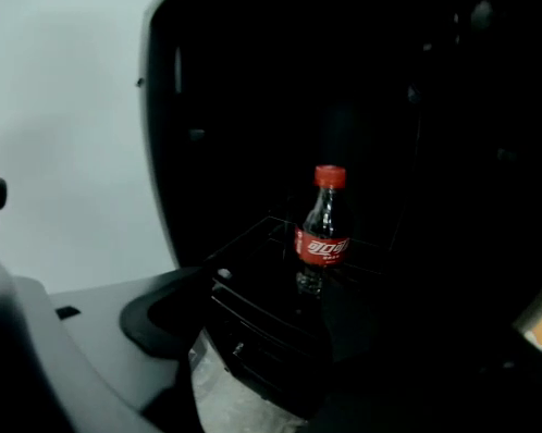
What's the distance from my viewpoint to the spot at pixel (162, 231)?
=> 19.8 centimeters
For this image, determine the depth of the spot at pixel (158, 86).
=> 12.6 centimeters
Tell me the distance from the viewpoint to the spot at pixel (125, 121).
=> 13.5 centimeters
What's the straight distance from the spot at pixel (162, 231) over to the spot at pixel (335, 249)?
=> 21.0 centimeters
Next, the distance between the spot at pixel (138, 208) and the spot at pixel (336, 244).
=> 23.6 centimeters
Can you see whether the spot at pixel (335, 249) or the spot at pixel (138, 208) is farther from the camera?
=> The spot at pixel (138, 208)
Estimate depth: the spot at pixel (137, 172).
=> 16.2 centimeters
How far is the spot at pixel (336, 244) from where the picture was taken?
=> 14.6 centimeters
